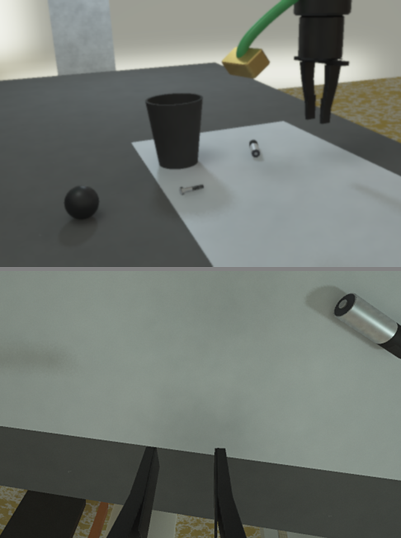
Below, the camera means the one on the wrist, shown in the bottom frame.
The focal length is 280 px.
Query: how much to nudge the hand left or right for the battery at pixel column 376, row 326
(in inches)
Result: Approximately 3.8 inches to the right.
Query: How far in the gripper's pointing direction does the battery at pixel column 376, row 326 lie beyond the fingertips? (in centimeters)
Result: 5.3 centimeters more.
